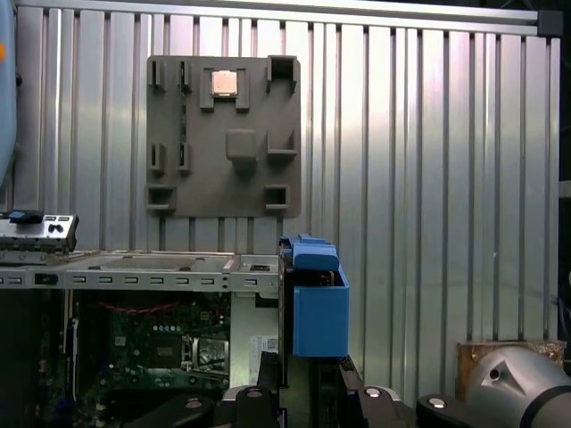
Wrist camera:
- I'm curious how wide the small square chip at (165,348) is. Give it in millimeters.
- 37 mm.
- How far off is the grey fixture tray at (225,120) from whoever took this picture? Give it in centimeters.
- 47.3 cm.
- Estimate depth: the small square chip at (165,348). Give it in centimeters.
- 45.6 cm.
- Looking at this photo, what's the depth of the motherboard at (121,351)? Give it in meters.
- 0.453 m.
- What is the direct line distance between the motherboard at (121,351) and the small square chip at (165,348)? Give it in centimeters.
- 5.6 cm.
